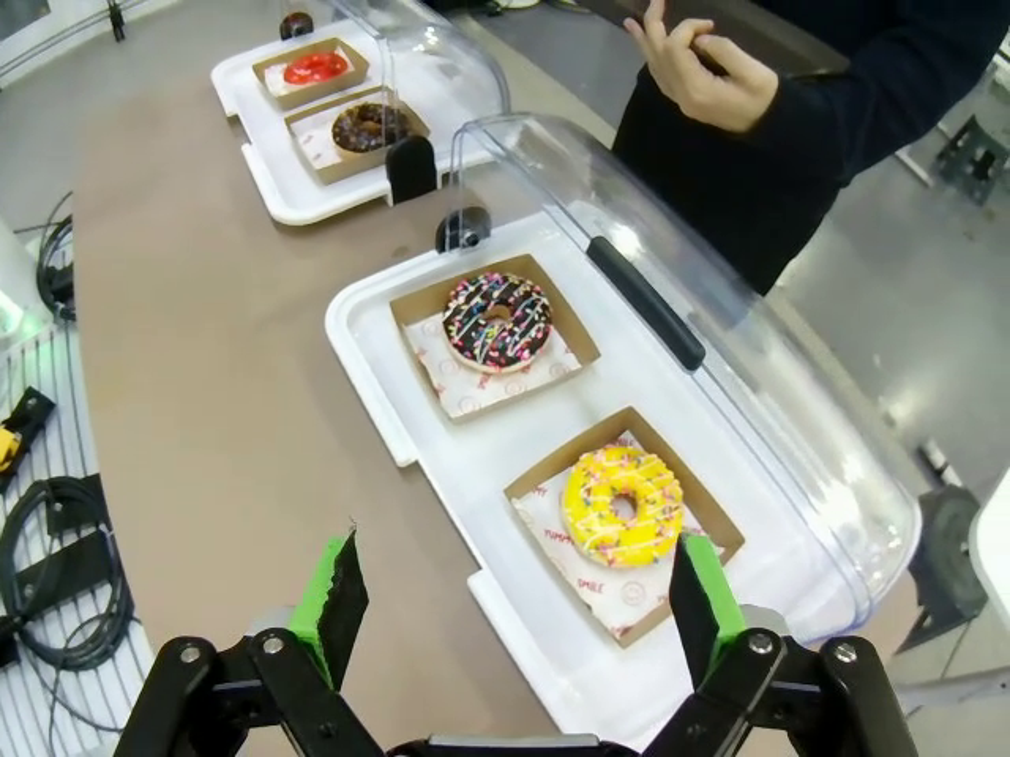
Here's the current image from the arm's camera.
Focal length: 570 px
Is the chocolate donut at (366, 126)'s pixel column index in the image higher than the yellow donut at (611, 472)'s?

no

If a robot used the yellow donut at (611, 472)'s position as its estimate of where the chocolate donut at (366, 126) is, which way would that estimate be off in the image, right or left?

right

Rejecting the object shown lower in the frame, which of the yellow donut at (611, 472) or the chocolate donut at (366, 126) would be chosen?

the chocolate donut

